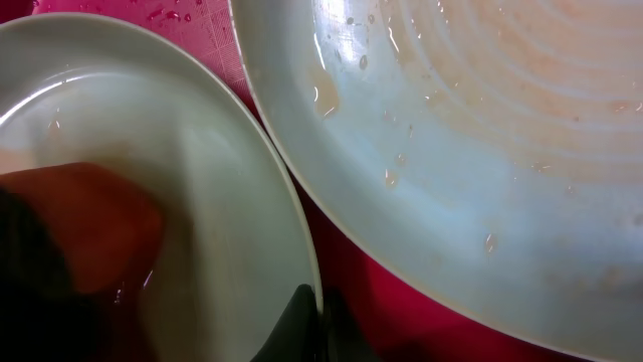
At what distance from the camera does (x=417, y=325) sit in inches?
3.71

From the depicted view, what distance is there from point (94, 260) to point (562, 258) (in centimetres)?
13.5

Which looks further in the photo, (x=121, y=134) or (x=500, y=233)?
(x=121, y=134)

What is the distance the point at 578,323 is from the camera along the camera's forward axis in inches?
2.85

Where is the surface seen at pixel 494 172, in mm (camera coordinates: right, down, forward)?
(46, -2, 84)

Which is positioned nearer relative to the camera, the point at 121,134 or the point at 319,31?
the point at 319,31

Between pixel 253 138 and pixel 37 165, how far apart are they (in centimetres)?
9.6

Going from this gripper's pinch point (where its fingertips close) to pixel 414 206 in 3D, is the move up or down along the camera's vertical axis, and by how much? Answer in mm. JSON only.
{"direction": "up", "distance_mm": 28}

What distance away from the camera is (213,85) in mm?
99

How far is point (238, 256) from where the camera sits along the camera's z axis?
0.337ft

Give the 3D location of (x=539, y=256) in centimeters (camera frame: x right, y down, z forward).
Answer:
(5.5, 1.9, 8.0)

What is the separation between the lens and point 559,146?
0.264 ft

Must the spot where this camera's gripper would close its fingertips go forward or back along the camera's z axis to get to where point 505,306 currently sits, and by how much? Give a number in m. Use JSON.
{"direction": "back", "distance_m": 0.019}

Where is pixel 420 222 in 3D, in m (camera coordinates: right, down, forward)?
(0.026, 0.011, 0.084)

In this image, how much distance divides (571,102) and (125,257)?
138mm

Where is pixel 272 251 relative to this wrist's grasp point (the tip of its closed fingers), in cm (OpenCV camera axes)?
(-1.4, -1.3, 0.4)

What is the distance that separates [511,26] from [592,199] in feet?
0.156

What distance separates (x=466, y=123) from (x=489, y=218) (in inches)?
1.01

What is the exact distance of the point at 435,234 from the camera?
8.3cm

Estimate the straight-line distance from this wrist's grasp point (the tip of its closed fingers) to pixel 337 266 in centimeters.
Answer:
1.1

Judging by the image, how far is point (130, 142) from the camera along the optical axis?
0.373ft

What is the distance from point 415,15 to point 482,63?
0.86 inches

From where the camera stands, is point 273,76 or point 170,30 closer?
point 273,76

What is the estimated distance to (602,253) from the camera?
0.078 metres

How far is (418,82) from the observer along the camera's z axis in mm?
88
